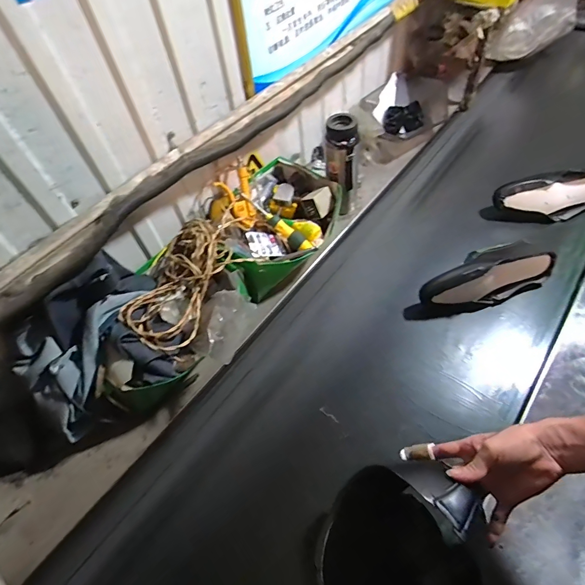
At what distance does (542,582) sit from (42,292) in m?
0.835

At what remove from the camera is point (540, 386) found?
685 mm

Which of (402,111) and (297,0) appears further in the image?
(402,111)

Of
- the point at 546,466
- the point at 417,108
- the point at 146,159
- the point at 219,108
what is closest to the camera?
the point at 546,466

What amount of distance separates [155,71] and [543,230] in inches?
37.10

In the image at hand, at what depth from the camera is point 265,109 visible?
2.711 feet

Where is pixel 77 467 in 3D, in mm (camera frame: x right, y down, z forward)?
(-396, 323, 702)

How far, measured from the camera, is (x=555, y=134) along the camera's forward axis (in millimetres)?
1193

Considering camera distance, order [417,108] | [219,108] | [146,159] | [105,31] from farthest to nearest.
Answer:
[417,108] > [219,108] > [146,159] > [105,31]

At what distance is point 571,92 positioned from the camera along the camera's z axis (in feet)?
4.647

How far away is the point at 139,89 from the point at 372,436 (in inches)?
28.19

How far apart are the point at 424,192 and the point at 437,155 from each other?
5.48 inches

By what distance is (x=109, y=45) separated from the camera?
54.4 centimetres

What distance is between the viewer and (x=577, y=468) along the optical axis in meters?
0.453

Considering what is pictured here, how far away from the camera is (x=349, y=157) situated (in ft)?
2.964

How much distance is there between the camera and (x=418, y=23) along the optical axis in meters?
1.195

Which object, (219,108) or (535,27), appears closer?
(219,108)

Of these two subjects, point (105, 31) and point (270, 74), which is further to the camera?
point (270, 74)

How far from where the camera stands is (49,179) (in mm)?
563

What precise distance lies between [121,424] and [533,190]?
1.075 metres

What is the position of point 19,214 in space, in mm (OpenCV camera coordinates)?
(-399, -114, 558)

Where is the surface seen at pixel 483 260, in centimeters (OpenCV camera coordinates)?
(40.8, -6.8, 81.5)

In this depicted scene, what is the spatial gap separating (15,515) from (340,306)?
73.3cm
